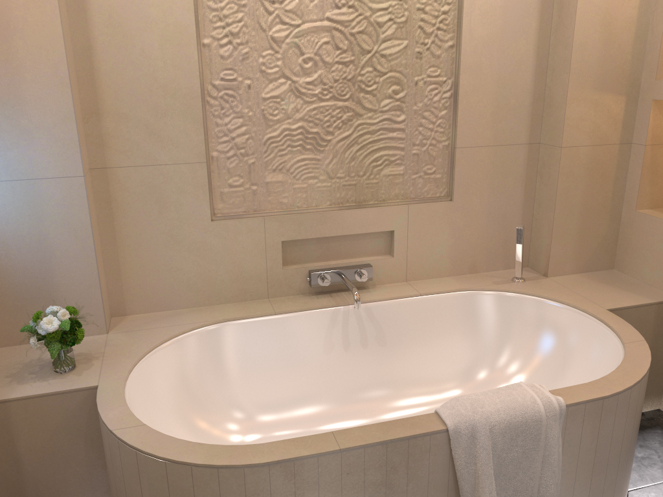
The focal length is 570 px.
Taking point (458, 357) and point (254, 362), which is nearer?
point (254, 362)

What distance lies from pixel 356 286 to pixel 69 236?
1188mm

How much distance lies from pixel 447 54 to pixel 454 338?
3.99 feet

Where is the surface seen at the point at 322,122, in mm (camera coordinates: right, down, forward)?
(-38, -513, 2337)

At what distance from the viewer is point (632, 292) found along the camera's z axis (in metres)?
2.48

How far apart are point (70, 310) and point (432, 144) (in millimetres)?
1577

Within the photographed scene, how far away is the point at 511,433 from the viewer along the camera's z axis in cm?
159

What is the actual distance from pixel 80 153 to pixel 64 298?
53 centimetres

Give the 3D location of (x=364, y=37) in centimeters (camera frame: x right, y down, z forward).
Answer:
(13, -84, 228)

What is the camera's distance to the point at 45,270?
6.68 ft

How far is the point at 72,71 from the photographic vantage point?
1949 mm

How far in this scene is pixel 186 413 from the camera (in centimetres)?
212

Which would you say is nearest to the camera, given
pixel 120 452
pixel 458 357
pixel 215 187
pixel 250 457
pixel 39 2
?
pixel 250 457

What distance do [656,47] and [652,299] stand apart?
1.05 metres

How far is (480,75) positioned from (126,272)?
5.49 feet

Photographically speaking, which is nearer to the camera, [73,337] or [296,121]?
[73,337]

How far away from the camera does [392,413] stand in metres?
2.36

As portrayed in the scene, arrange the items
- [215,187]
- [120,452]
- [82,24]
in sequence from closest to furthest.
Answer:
[120,452] < [82,24] < [215,187]

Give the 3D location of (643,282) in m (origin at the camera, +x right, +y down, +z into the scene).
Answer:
(1.41, 0.15, 2.59)

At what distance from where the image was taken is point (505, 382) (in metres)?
2.47

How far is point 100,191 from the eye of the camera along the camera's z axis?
2151 millimetres

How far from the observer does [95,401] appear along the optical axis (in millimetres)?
1827

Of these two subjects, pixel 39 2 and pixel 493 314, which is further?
pixel 493 314
